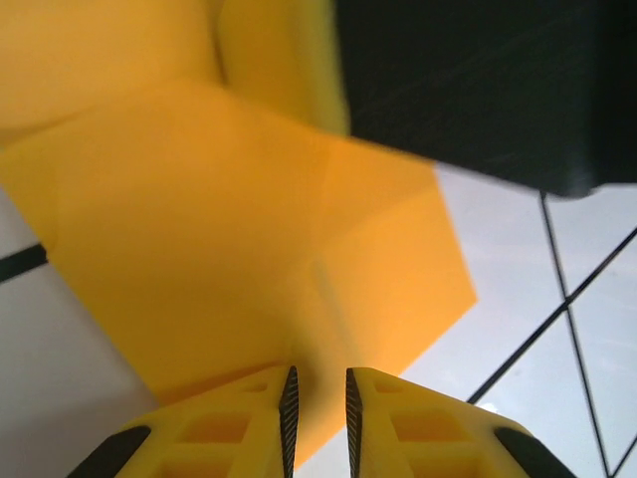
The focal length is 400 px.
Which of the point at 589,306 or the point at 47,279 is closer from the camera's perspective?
the point at 47,279

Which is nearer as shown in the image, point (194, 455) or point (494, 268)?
point (194, 455)

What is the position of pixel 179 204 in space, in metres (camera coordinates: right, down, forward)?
(-0.029, -0.008, 0.082)

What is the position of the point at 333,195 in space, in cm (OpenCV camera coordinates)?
(0.4, -1.2, 10.2)

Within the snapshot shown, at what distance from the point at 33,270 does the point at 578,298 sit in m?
0.190

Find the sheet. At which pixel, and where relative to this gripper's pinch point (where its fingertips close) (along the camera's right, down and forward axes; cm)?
(248,229), offset (-1.7, -3.7, -0.4)

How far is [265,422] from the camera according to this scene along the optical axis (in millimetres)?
65

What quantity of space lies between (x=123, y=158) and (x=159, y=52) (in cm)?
2.3

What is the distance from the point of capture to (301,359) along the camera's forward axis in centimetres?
9.9

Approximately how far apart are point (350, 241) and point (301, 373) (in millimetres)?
36

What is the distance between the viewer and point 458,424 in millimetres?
66

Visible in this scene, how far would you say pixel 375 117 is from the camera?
0.180ft

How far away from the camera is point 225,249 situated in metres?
0.088

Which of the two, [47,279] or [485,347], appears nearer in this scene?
[47,279]

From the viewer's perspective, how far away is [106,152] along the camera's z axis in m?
0.075

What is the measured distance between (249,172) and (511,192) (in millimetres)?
98

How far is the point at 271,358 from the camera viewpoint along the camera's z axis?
0.310 ft

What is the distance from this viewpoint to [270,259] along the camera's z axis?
0.093 m
